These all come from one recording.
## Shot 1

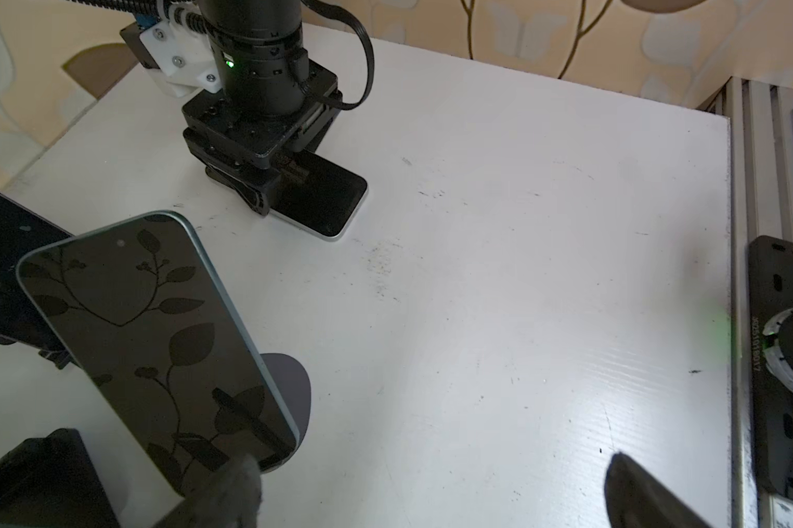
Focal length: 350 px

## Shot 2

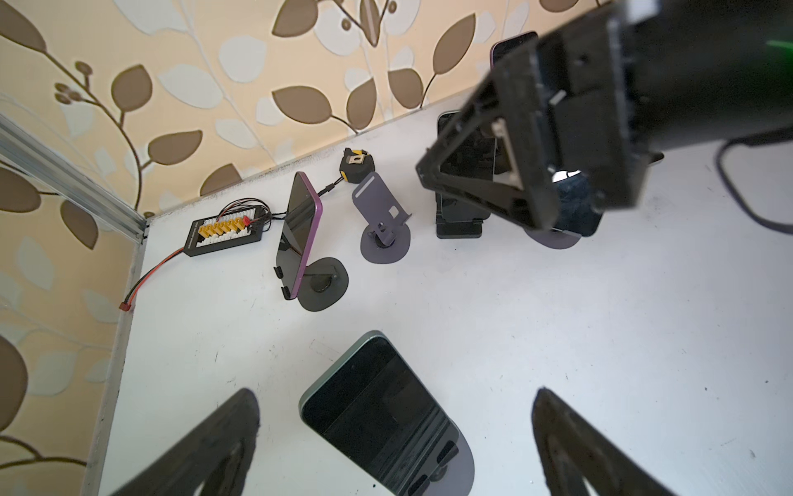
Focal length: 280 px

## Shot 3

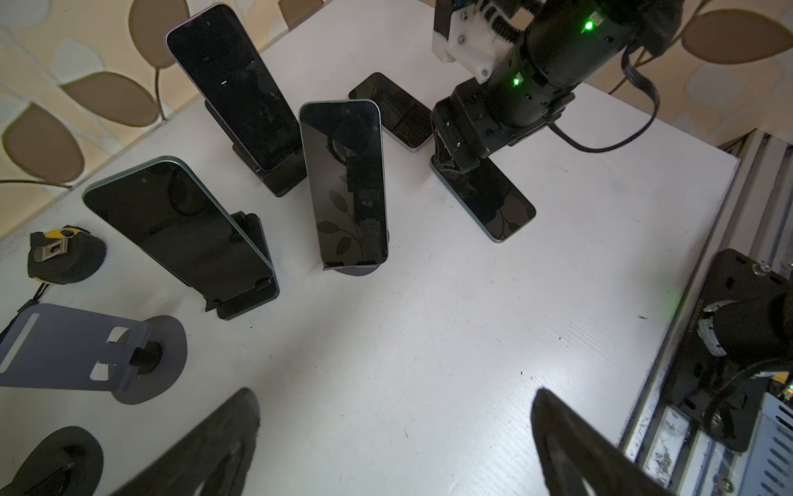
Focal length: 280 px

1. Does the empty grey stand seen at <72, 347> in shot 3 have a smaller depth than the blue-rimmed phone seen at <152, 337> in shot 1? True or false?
False.
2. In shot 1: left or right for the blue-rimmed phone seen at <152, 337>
Left.
